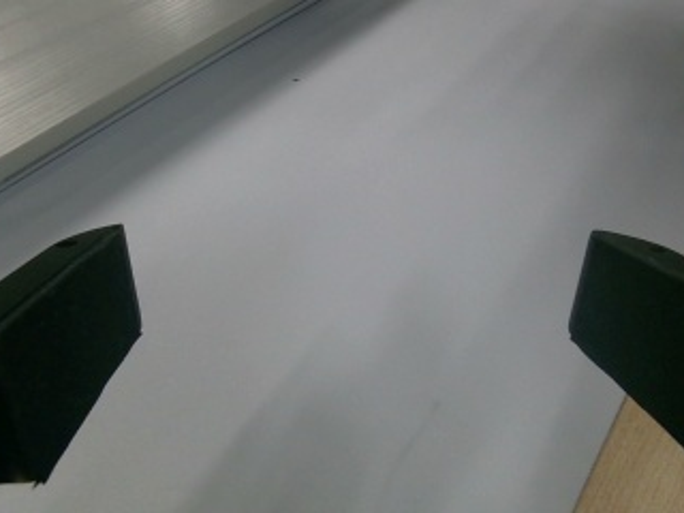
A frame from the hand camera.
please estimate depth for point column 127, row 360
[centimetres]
Depth: 15.1 cm.
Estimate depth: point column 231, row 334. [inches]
Around 6.2 in.
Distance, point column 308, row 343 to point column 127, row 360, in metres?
About 0.061 m.
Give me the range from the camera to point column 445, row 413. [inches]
It's about 5.7 in away.
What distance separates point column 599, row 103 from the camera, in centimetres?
Looks like 24.3 cm.
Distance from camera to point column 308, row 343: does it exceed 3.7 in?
Yep
